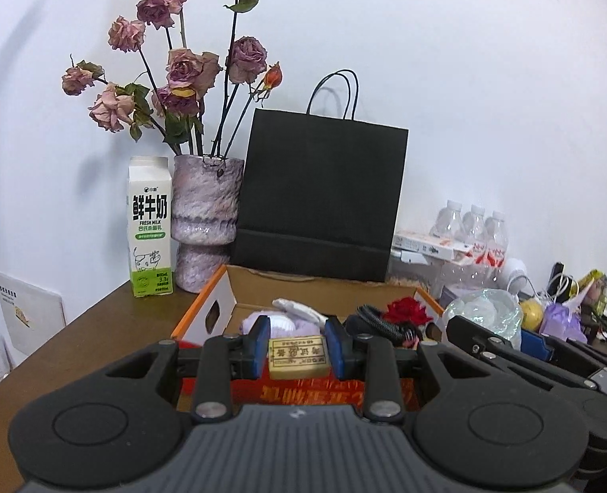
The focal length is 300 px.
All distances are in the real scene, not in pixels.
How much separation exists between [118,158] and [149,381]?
66.1 centimetres

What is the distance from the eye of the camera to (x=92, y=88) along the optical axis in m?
0.51

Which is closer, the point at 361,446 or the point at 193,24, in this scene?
the point at 361,446

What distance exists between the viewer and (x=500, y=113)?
518 mm

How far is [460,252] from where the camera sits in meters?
0.44

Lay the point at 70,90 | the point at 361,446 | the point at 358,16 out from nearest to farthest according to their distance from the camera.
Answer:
the point at 361,446, the point at 70,90, the point at 358,16

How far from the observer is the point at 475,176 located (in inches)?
21.93

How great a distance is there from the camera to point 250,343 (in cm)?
10.4

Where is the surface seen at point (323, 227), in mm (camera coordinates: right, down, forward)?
(32, -31, 473)

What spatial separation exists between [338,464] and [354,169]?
0.44 meters

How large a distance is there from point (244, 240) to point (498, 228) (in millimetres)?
529

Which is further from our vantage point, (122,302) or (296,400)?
(122,302)

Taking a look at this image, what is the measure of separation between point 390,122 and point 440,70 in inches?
7.01

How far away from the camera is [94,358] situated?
27.3 centimetres

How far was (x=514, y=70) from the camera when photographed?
1.598 feet

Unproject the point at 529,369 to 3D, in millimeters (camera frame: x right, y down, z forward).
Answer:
(104, 56, 98)

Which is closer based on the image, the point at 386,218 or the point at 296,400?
the point at 296,400

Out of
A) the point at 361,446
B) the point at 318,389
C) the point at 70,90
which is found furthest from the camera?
the point at 70,90

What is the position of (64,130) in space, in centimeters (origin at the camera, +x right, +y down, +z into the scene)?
(-61.5, -30.3, 53.3)

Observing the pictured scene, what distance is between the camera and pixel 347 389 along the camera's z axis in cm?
25.7

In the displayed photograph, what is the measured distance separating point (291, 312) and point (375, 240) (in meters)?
0.20

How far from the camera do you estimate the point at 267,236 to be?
0.48m

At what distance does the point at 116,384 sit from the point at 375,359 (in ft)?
0.25
